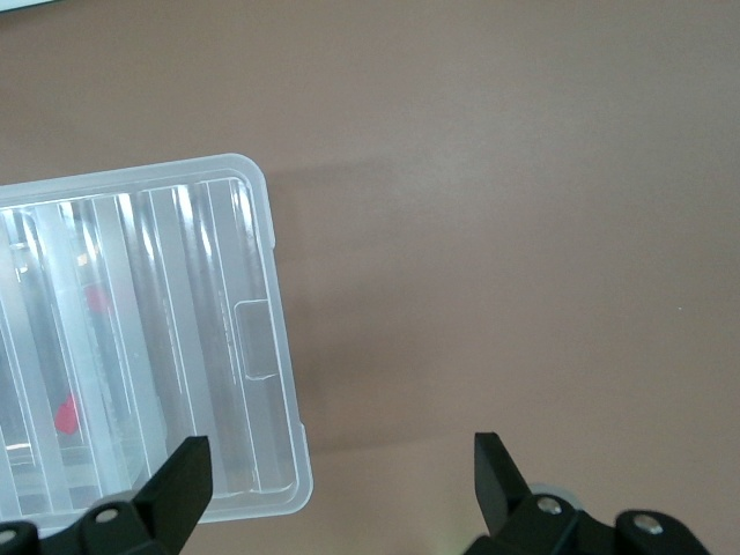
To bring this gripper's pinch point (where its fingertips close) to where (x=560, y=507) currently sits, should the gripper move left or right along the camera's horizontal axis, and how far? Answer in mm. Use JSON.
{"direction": "right", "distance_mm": 53}

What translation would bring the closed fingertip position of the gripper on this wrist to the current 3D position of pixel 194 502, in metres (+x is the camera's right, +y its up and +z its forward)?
(-0.045, -0.010, -0.024)

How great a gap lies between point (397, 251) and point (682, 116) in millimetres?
428

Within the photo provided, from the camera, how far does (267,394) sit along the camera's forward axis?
57.4cm

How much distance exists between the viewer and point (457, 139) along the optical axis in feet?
2.01

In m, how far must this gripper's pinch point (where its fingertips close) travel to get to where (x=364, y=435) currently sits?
0.53

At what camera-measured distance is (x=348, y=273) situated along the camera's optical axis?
63.8cm

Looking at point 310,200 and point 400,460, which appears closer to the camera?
point 310,200

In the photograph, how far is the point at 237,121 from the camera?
2.018 feet

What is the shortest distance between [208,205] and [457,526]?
59.2 cm

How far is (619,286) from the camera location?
63.1cm

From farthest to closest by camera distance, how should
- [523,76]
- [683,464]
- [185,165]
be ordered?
1. [683,464]
2. [523,76]
3. [185,165]

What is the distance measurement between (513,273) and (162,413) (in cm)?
53.0

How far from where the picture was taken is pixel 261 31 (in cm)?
60.0

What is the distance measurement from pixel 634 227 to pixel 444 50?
35.8 cm

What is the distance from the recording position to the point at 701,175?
0.61 meters

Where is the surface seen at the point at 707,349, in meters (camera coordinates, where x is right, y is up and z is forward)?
(0.482, -0.102, 0.639)

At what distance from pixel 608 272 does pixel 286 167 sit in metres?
0.48

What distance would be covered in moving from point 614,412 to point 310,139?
58.9 cm

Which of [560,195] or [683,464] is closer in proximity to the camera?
[560,195]

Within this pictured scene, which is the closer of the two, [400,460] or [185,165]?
[185,165]

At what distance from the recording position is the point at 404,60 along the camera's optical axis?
60.0 centimetres

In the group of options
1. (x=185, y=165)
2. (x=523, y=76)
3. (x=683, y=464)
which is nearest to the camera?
(x=185, y=165)

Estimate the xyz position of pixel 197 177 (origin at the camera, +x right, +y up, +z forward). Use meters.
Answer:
(-0.191, 0.111, 0.484)

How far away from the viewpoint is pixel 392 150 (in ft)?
2.02

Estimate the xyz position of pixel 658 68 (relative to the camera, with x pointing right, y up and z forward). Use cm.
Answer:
(38.3, 28.2, 59.4)

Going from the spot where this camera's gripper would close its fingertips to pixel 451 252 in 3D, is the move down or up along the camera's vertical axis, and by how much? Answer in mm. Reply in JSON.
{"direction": "up", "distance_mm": 97}
